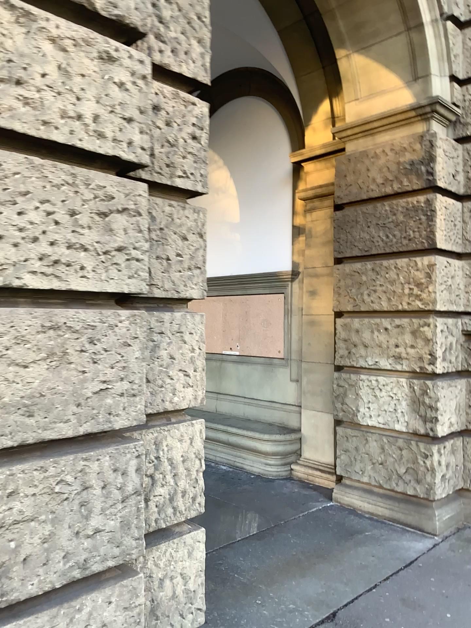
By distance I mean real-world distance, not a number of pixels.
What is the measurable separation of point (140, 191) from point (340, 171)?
328 centimetres

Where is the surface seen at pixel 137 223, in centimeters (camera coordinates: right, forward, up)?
(-38, 204, 33)

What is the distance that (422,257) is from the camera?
4.31 meters

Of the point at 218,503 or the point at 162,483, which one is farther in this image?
the point at 218,503

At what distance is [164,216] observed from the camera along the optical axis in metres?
2.32

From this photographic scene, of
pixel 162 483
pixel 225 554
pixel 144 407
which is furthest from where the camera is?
pixel 225 554

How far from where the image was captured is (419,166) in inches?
170

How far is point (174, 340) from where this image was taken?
7.69ft

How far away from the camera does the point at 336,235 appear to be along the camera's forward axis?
4996 millimetres

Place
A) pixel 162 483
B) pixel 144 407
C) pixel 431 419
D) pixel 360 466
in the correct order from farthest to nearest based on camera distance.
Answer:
pixel 360 466, pixel 431 419, pixel 162 483, pixel 144 407

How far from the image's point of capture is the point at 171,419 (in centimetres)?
243

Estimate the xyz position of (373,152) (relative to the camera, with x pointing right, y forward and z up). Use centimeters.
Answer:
(124, 466, 139)

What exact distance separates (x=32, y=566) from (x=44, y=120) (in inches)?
58.5

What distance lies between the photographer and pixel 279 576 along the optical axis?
341cm

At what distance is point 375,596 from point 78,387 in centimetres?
245

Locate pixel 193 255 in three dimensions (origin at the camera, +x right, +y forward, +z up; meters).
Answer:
(-0.19, 2.46, 0.25)

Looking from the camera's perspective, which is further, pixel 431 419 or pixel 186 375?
pixel 431 419

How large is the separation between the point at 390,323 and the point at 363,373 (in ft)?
1.73

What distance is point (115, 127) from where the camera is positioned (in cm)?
196

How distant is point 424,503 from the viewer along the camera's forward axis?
431cm

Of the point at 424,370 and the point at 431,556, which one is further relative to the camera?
the point at 424,370

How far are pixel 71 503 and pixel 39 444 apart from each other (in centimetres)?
23

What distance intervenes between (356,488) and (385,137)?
3.15m
